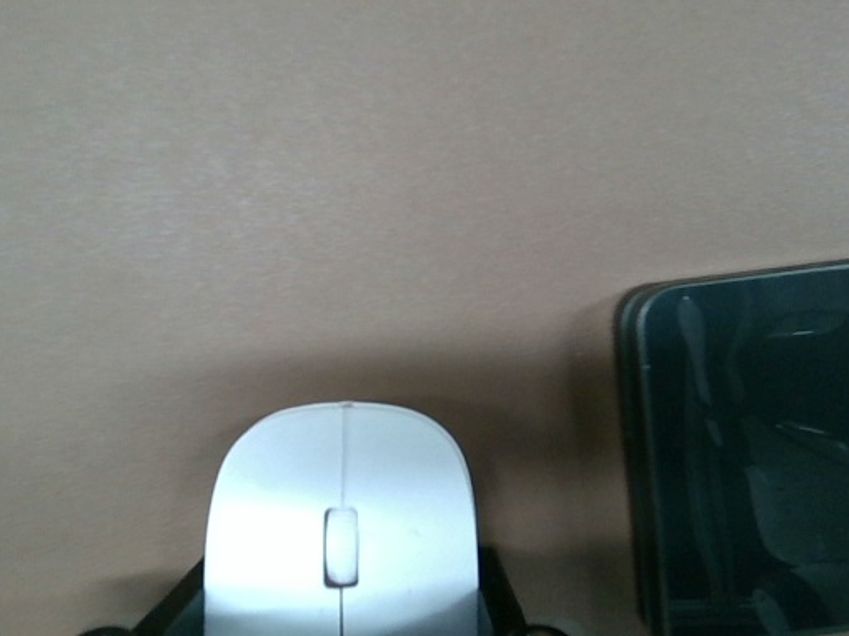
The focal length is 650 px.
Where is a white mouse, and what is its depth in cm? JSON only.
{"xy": [342, 548], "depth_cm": 12.9}
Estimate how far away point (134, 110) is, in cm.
14.6
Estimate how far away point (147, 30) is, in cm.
14.5
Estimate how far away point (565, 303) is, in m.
0.15
